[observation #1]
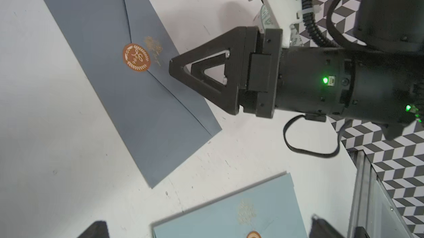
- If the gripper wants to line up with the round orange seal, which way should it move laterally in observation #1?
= left
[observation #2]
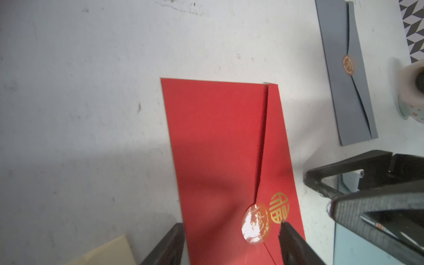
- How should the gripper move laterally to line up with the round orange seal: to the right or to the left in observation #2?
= right
